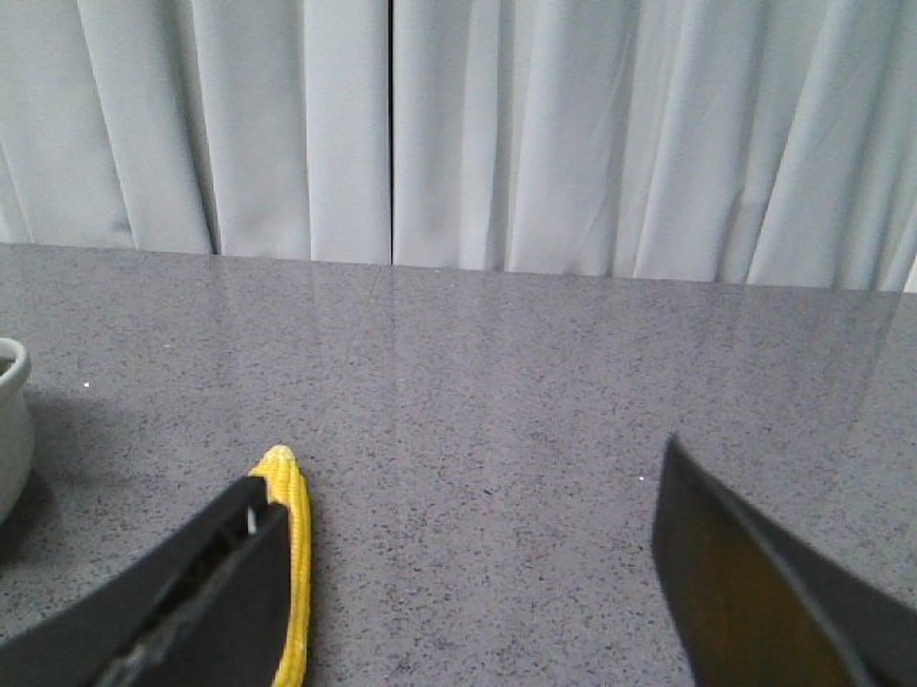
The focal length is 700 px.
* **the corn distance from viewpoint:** 0.423 m
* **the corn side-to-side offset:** left by 0.110 m
